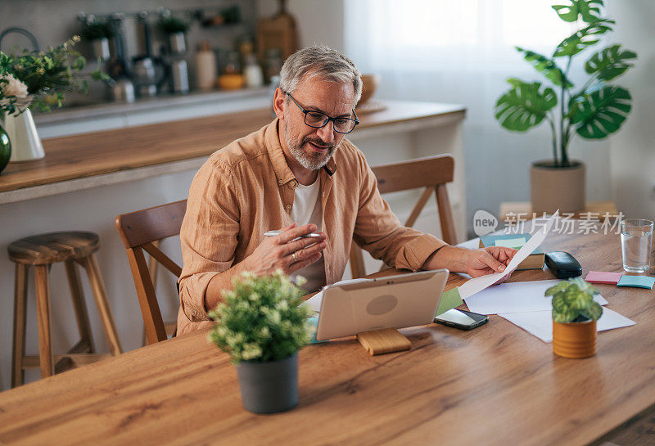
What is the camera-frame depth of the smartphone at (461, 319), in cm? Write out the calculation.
Edge pixels: (434, 321), (488, 317)
Physical size parallel to the image plane ≈ 10.7 cm
Size in pixels = √((488 - 434)² + (321 - 317)²) = 54 px
Focal length ≈ 700 px
Depth = focal length · physical size / size in pixels = 700 · 10.7 / 54 = 138.7 cm
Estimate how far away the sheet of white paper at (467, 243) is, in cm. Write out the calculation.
Edge pixels: (457, 246), (479, 239)
Physical size parallel to the image plane ≈ 6.1 cm
Size in pixels = √((479 - 457)² + (246 - 239)²) = 23 px
Depth = focal length · physical size / size in pixels = 700 · 6.1 / 23 = 185.7 cm
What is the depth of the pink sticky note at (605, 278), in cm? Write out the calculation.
Edge pixels: (585, 277), (620, 279)
Physical size parallel to the image plane ≈ 7.8 cm
Size in pixels = √((620 - 585)² + (279 - 277)²) = 35 px
Depth = focal length · physical size / size in pixels = 700 · 7.8 / 35 = 156.0 cm
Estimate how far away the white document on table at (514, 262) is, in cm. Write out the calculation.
Edge pixels: (458, 294), (558, 217)
Physical size parallel to the image plane ≈ 27.5 cm
Size in pixels = √((558 - 458)² + (294 - 217)²) = 126 px
Depth = focal length · physical size / size in pixels = 700 · 27.5 / 126 = 152.8 cm
